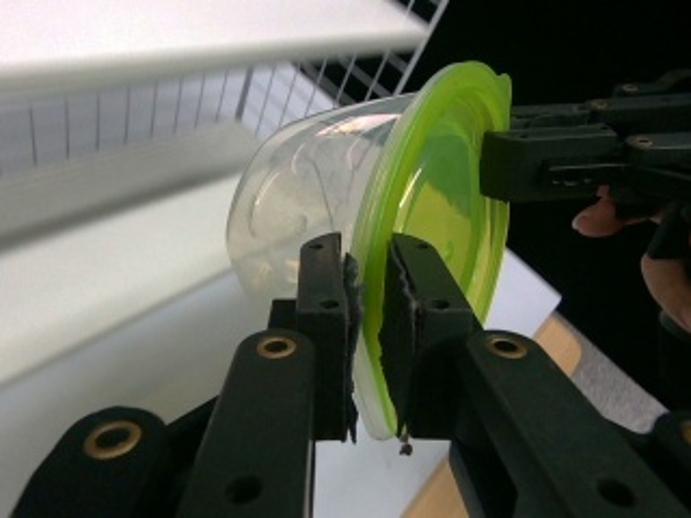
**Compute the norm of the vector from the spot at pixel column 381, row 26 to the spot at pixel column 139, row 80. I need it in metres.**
0.175

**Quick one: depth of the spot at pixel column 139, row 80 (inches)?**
7.1

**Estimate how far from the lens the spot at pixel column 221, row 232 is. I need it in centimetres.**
38.7

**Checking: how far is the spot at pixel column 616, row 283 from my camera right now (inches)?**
44.8

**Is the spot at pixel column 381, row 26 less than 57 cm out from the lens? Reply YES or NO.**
YES.

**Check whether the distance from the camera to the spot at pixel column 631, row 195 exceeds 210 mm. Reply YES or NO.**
NO.

